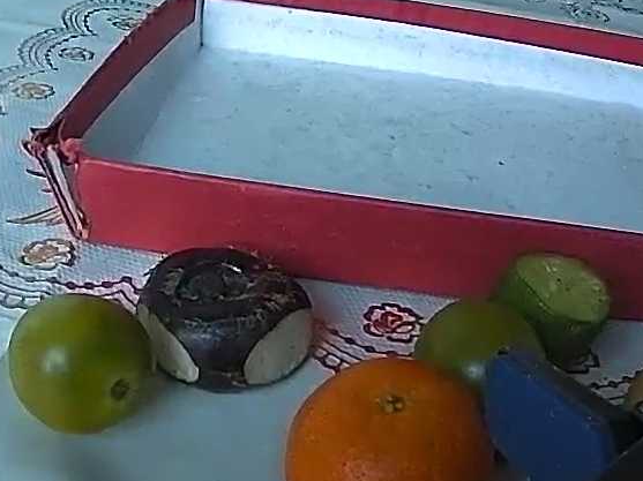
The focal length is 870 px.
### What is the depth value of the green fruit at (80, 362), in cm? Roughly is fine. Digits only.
19

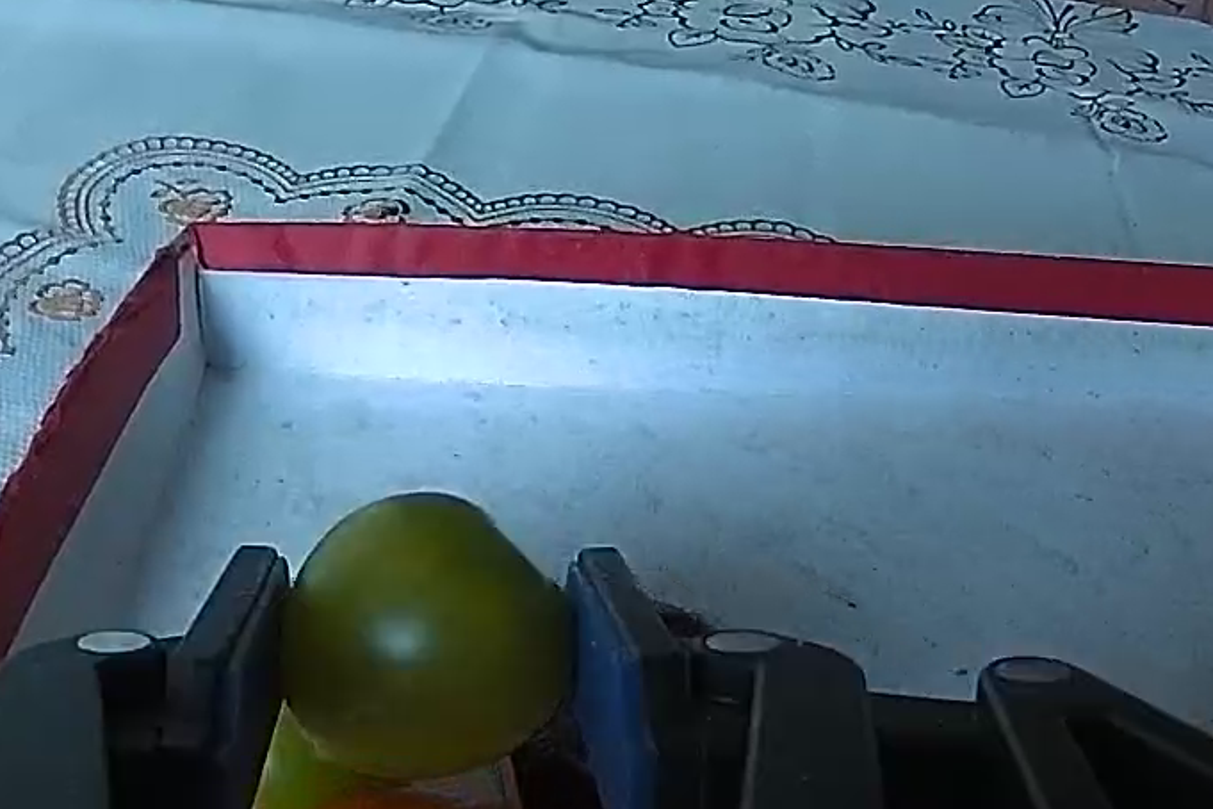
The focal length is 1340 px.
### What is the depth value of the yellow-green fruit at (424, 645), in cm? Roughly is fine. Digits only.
13

